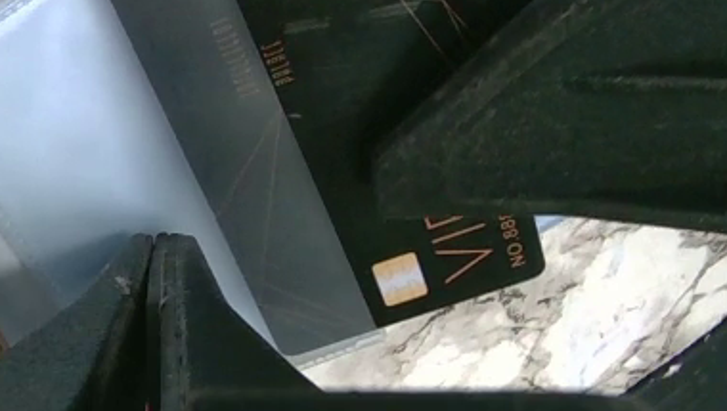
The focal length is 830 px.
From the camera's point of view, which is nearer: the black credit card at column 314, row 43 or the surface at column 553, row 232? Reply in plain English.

Between the black credit card at column 314, row 43 and the surface at column 553, row 232, the one that comes first in depth is the black credit card at column 314, row 43.

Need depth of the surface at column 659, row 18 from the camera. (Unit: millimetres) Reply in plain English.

The estimated depth of the surface at column 659, row 18 from the camera is 119 millimetres.

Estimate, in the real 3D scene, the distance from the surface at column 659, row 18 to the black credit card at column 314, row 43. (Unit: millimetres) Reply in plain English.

The 3D distance between the surface at column 659, row 18 and the black credit card at column 314, row 43 comes to 50 millimetres.

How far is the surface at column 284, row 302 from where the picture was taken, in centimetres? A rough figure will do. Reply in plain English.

Looking through the camera, the surface at column 284, row 302 is about 16 centimetres away.

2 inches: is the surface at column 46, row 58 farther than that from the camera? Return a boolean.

True

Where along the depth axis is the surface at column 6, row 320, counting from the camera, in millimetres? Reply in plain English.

Relative to the camera, the surface at column 6, row 320 sits at a depth of 131 millimetres.

